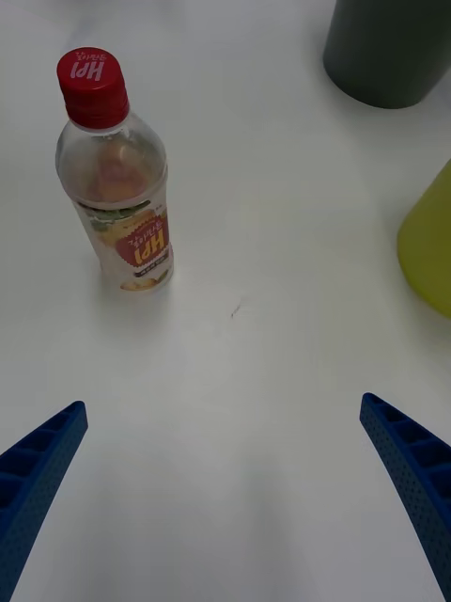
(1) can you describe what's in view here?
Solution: a small clear plastic bottle with a red cap and a fruit-themed label stands on a smooth white surface at the upper left. on the right, a dark gray rounded object and a yellow-green one are partly cut off by the edge of the photo. two blue gripper fingers poke in from the lower left and right.
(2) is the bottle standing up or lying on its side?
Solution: standing upright
(3) For this photo, is the bottle @ (116,179) or the point at (205,514) closer to the camera?
Solution: bottle @ (116,179)
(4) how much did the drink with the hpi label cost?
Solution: i can't tell its price from the photo.
